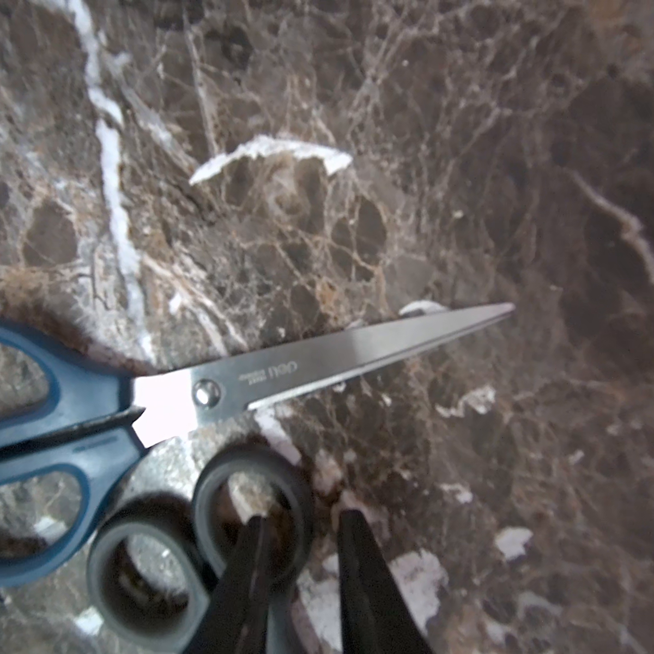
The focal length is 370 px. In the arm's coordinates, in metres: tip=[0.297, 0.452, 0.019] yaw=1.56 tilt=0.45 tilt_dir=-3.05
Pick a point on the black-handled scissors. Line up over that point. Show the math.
Black-handled scissors: pixel (163, 632)
Where the gripper would land: (318, 531)
Offset right in the picture: about -0.043 m
Offset up in the picture: about -0.028 m
Picture right, in the arm's axes = (cos(yaw), sin(yaw)) = (cos(1.56), sin(1.56)) = (0.011, 1.000)
Picture up, in the arm's axes = (-sin(yaw), cos(yaw)) = (-1.000, 0.011)
Move = offset right * picture right + offset up * picture up = -0.043 * (0.011, 1.000) + (-0.028) * (-1.000, 0.011) = (0.028, -0.043) m
Goal = tip + move = (0.297, 0.452) + (0.028, -0.043) = (0.325, 0.409) m
Distance to move = sqrt(0.028^2 + (-0.043)^2) = 0.051 m
Already lined up (within 0.02 m)? 0.051 >= 0.02, so no
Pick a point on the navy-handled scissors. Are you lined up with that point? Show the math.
Navy-handled scissors: pixel (108, 414)
Where the gripper would land: (318, 531)
Offset right in the picture: about -0.055 m
Offset up in the picture: about 0.029 m
Picture right, in the arm's axes = (cos(yaw), sin(yaw)) = (cos(1.56), sin(1.56)) = (0.011, 1.000)
Picture up, in the arm's axes = (-sin(yaw), cos(yaw)) = (-1.000, 0.011)
Move = offset right * picture right + offset up * picture up = -0.055 * (0.011, 1.000) + 0.029 * (-1.000, 0.011) = (-0.030, -0.055) m
Goal = tip + move = (0.297, 0.452) + (-0.030, -0.055) = (0.267, 0.397) m
Distance to move = sqrt((-0.030)^2 + (-0.055)^2) = 0.063 m
Lined up (within 0.02 m)? 0.063 >= 0.02, so no
